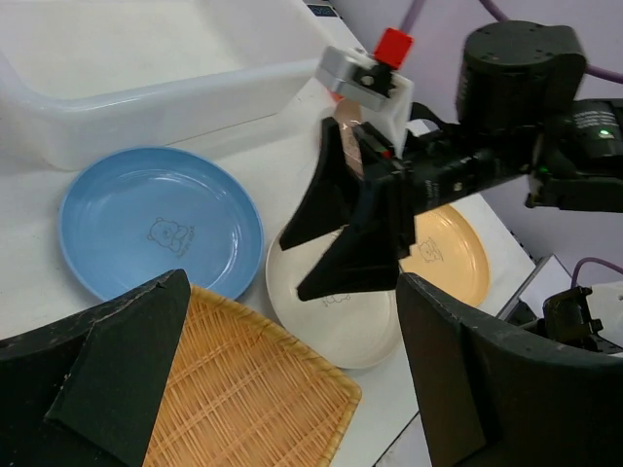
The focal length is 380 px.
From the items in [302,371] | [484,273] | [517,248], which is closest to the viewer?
[302,371]

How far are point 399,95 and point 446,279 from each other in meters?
0.396

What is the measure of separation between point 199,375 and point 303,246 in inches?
7.96

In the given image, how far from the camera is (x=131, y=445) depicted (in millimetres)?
105

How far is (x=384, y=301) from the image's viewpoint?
49.8 cm

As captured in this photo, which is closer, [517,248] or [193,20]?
[193,20]

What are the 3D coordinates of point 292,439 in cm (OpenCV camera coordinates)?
(-1.1, 19.0, 35.6)

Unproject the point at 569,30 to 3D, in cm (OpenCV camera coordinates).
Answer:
(16.0, -12.4, 22.8)

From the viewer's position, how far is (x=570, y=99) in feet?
0.788

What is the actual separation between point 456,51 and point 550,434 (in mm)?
827

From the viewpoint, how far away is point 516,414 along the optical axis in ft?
0.214

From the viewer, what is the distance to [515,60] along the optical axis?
22.1 cm

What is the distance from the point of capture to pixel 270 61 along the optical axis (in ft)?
1.859

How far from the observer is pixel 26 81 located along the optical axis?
1.347 ft

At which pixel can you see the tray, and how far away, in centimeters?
(243, 389), 36.3 centimeters

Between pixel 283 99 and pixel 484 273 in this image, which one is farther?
pixel 484 273

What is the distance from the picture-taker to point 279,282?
444 millimetres

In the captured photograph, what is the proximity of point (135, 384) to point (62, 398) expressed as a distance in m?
0.033
